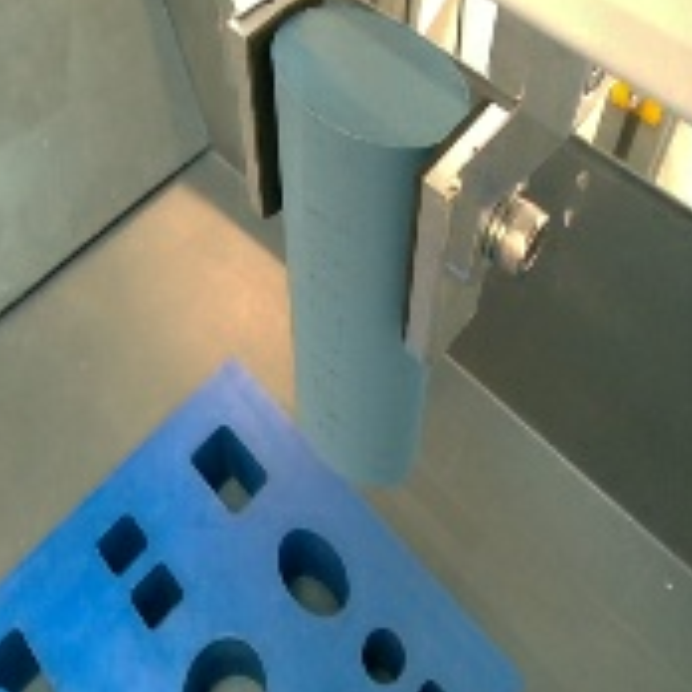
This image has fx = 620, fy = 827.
Operator: Find the distance between the surface at (33, 554) and the camera. (in inches) Answer in JSON.
Robot: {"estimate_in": 13.4}
Operator: Please determine how far apart the surface at (200, 654) and the surface at (165, 89) are. (in inches) Answer in JSON.
Robot: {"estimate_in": 15.6}
Operator: Which lies at a shorter distance from the camera: the surface at (200, 654) or the surface at (165, 89)? Answer in JSON.
Robot: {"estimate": "surface at (200, 654)"}
Operator: what's the gap in depth from the surface at (248, 29) to the surface at (61, 284)
(in inches) Answer in JSON.
Robot: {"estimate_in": 14.9}
Operator: I'd like the distance from the camera to the surface at (336, 304). (in inches) Answer in JSON.
Robot: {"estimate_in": 5.6}
Operator: Need depth of the surface at (618, 387) from the camera. (in inches) Answer in JSON.
Robot: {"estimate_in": 15.2}
Operator: How far is it from the surface at (248, 29) over to the surface at (33, 554), in inches? Answer in JSON.
Robot: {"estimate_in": 11.8}
Operator: How far apart are the surface at (618, 387) and the surface at (336, 304) in real space, point to point, in inches? Answer in JSON.
Robot: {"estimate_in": 11.8}
